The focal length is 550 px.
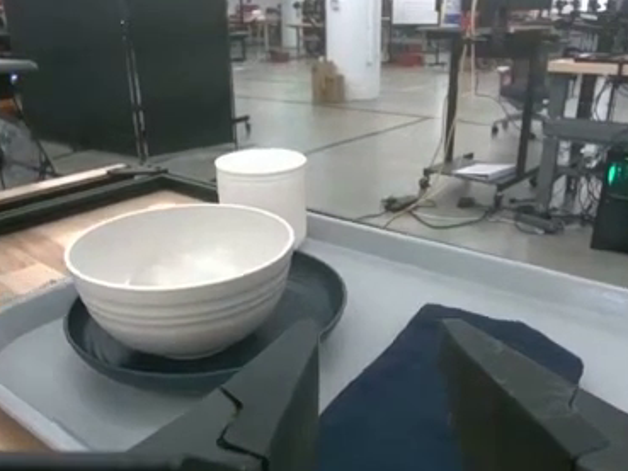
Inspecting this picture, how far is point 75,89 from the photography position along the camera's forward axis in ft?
13.14

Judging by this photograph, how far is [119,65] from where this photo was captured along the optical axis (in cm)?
390.1

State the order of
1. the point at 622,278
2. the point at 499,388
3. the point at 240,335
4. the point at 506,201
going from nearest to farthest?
the point at 499,388
the point at 240,335
the point at 622,278
the point at 506,201

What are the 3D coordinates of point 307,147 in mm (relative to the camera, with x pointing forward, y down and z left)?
(4285, -677, 49)

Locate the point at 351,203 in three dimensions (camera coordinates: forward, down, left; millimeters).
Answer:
(3223, -185, -219)

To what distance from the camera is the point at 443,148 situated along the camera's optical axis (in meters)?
3.66

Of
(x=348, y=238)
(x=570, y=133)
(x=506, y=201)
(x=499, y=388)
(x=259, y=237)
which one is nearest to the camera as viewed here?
(x=499, y=388)

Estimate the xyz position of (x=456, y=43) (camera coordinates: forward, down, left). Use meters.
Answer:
(3.189, -1.104, -0.824)

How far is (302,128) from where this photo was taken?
4799 millimetres

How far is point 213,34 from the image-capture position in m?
4.18

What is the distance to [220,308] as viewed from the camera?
1.061 feet

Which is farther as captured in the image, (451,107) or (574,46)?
(451,107)

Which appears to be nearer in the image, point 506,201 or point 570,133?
point 570,133

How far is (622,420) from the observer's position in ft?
0.21

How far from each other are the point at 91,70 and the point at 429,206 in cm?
255.1

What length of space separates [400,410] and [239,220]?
0.640 feet

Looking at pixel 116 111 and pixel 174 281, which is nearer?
pixel 174 281

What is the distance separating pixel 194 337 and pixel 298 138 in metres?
4.27

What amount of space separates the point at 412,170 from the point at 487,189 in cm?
54.9

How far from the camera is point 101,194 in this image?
700 millimetres

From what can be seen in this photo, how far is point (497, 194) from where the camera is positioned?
326.3 centimetres

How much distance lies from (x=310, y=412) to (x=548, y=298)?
16.06 inches

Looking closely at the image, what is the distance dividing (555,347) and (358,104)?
17.018 ft
